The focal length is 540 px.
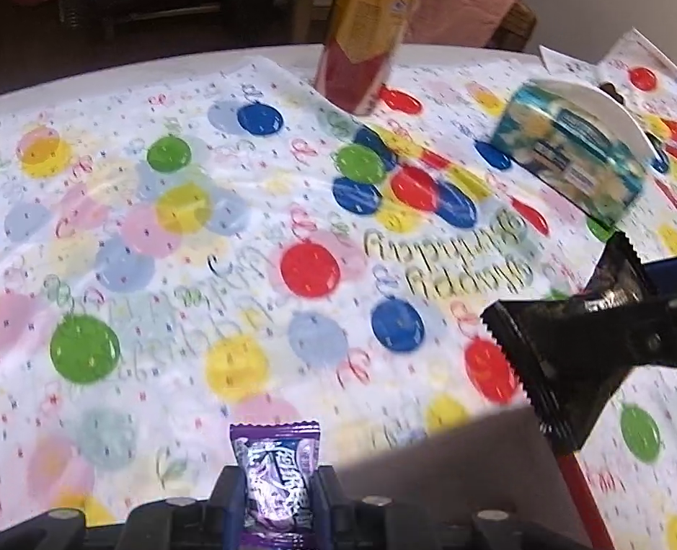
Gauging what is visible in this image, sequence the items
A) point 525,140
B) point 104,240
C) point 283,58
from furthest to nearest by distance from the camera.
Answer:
point 283,58 → point 525,140 → point 104,240

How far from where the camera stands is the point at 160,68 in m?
0.510

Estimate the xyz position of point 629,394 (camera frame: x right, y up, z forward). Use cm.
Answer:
(24.2, -8.9, 38.8)

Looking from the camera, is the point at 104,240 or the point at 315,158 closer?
the point at 104,240

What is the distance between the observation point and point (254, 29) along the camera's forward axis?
6.015 ft

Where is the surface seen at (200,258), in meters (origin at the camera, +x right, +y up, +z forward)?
(-0.097, 0.013, 0.373)

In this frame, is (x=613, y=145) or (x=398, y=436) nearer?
(x=398, y=436)

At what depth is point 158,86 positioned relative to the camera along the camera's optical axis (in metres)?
0.489

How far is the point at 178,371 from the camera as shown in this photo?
0.317 meters

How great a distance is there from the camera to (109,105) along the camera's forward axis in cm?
45.6

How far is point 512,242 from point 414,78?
25.0 cm

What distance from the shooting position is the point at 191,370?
1.048ft

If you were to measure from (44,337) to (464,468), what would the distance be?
0.873ft

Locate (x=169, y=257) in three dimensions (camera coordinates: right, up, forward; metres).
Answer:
(-0.119, 0.014, 0.367)

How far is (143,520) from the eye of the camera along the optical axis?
0.284 feet

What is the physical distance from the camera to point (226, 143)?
1.486 ft

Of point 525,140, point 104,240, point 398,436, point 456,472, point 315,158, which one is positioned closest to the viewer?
point 456,472

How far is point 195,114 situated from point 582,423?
0.423 m

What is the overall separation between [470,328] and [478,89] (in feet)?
1.164

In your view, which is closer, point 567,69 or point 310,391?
point 310,391

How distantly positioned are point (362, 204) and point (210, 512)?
35.7 centimetres

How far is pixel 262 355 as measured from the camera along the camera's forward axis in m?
0.337

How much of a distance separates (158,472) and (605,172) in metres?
0.465
